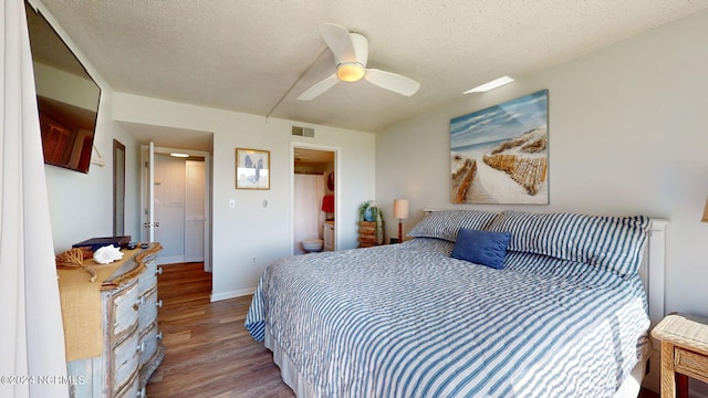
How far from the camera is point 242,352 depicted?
2203 millimetres

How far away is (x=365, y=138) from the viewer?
4410mm

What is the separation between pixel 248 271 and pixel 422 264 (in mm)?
2453

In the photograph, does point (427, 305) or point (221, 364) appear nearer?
point (427, 305)

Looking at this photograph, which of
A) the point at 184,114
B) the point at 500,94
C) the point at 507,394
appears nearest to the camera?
the point at 507,394

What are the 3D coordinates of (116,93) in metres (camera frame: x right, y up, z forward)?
(-2.48, 1.10, 2.82)

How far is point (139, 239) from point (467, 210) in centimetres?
433

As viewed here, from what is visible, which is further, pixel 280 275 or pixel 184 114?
pixel 184 114

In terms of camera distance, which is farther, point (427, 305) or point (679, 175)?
point (679, 175)

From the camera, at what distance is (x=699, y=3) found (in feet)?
5.12

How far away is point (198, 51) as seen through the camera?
2.04m

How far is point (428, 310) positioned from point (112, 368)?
4.77 feet

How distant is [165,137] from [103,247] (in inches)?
99.4

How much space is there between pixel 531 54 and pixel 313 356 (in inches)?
102

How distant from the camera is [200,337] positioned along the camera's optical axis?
2416 millimetres

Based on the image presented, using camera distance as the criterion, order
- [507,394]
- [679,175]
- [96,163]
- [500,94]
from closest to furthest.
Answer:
[507,394] → [679,175] → [96,163] → [500,94]

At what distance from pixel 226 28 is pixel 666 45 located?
2846 mm

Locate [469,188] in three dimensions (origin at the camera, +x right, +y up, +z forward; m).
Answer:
(1.25, 0.11, 2.93)

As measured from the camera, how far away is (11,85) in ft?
2.72

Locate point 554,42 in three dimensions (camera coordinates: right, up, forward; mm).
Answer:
(1432, 1117, 1927)

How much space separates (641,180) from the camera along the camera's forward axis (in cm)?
183

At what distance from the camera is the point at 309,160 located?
612 cm

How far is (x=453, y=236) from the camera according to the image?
2623mm
